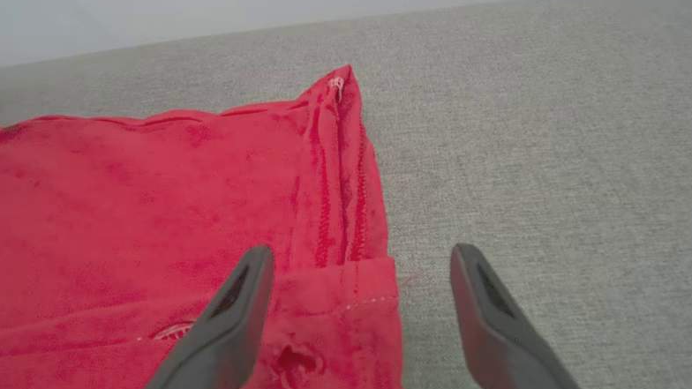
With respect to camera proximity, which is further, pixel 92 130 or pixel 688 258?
pixel 92 130

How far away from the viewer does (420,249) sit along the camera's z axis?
17.3cm

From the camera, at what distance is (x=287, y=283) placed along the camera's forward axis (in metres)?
0.142

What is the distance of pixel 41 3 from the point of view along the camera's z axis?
481 mm

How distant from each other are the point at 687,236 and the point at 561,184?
0.049 metres

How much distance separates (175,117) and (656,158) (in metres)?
0.243

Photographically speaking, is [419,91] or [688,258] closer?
[688,258]

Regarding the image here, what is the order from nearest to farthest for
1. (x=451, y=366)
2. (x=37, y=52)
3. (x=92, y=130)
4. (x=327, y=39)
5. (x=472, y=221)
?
(x=451, y=366) → (x=472, y=221) → (x=92, y=130) → (x=327, y=39) → (x=37, y=52)

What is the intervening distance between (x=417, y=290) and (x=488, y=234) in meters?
0.038

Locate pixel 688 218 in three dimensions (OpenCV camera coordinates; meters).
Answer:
(0.136, 0.010, 0.169)

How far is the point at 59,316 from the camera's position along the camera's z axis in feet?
0.515

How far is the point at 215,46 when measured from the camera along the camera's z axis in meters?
0.327

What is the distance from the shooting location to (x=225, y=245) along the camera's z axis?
0.181 metres

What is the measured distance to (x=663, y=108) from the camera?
0.217 m

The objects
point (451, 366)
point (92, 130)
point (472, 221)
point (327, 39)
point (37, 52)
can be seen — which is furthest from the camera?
point (37, 52)

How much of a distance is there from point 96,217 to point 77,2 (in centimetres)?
41.1

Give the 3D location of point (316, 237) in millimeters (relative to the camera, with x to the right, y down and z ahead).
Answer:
(-12, 17, 173)

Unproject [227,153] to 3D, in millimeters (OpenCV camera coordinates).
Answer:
(-60, -21, 220)

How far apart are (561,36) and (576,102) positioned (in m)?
0.079

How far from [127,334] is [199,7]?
446 millimetres

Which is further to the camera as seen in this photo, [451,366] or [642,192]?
[642,192]

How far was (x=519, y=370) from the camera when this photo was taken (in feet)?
0.247

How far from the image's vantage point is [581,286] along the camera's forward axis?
0.155 m
